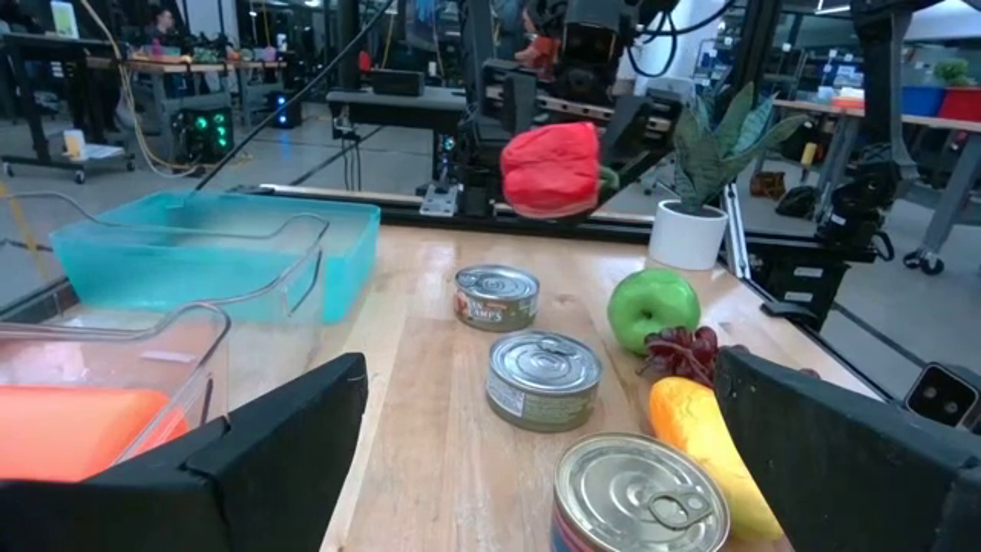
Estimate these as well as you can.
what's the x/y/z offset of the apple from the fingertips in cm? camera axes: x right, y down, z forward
(13.0, 0.2, 33.0)

